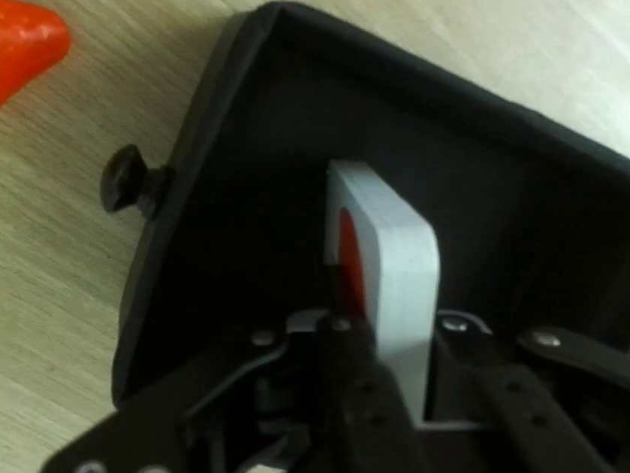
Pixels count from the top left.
closer to camera (the red-white book @ (409,279) vs the dark knob @ (125,177)):
The red-white book
the point at (601,258) depth estimate:
23.2 centimetres
point-to-point distance the red-white book @ (409,279)–the dark knob @ (125,177):
9.9 centimetres
